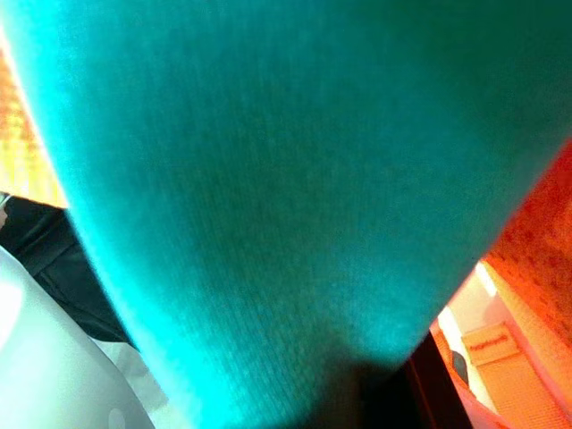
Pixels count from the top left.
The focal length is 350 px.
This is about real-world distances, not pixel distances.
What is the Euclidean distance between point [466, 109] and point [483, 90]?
0.3 cm
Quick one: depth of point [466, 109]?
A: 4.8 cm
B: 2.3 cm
A
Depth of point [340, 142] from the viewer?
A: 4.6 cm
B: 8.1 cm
A
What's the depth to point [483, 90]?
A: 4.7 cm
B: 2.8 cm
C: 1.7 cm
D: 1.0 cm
A
